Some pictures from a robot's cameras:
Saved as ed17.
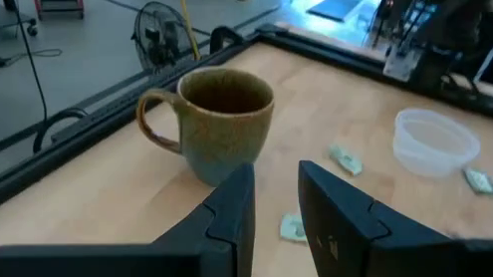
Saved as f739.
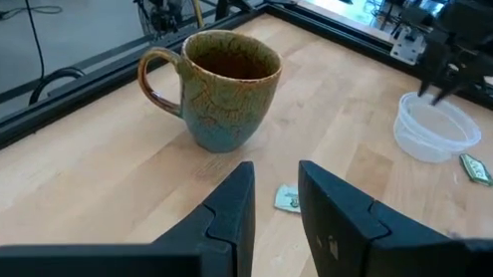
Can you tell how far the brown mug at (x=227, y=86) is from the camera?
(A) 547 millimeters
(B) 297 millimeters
B
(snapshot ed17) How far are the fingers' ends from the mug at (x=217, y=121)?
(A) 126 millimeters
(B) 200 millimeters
B
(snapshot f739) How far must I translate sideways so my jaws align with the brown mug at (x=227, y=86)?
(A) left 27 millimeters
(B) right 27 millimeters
A
